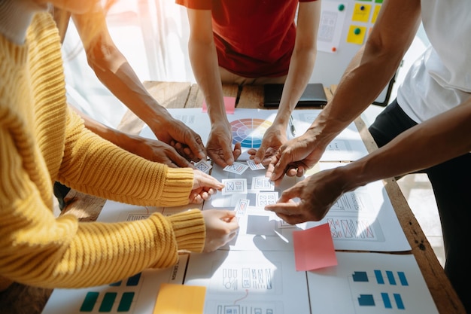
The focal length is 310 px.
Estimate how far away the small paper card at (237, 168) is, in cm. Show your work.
Edges: (222, 169), (248, 166)
Physical size parallel to the image plane ≈ 8.3 cm
Size in the image = √((248 - 222)² + (169 - 166)²) = 26 px
Distance = focal length · physical size / size in the image = 310 · 8.3 / 26 = 99.0 cm
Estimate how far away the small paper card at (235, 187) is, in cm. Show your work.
Edges: (221, 190), (247, 189)
Physical size parallel to the image plane ≈ 7.8 cm
Size in the image = √((247 - 221)² + (190 - 189)²) = 26 px
Distance = focal length · physical size / size in the image = 310 · 7.8 / 26 = 93.0 cm
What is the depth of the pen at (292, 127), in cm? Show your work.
Edges: (290, 116), (294, 136)
Physical size parallel to the image plane ≈ 7.7 cm
Size in the image = √((294 - 290)² + (136 - 116)²) = 20 px
Distance = focal length · physical size / size in the image = 310 · 7.7 / 20 = 119.3 cm
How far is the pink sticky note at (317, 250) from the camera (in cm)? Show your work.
Edges: (309, 228), (317, 269)
Physical size parallel to the image plane ≈ 10.0 cm
Size in the image = √((317 - 309)² + (269 - 228)²) = 42 px
Distance = focal length · physical size / size in the image = 310 · 10.0 / 42 = 73.8 cm
